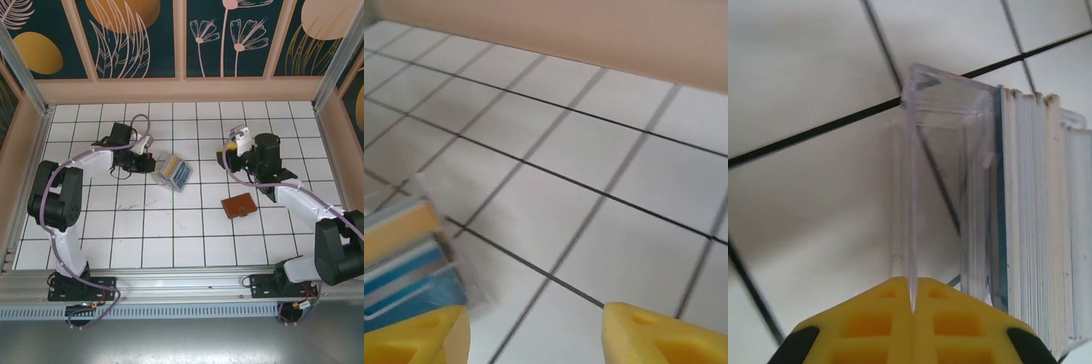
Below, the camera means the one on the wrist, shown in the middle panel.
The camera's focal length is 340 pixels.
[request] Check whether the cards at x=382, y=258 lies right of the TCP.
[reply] No
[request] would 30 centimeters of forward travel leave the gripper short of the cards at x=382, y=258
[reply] No
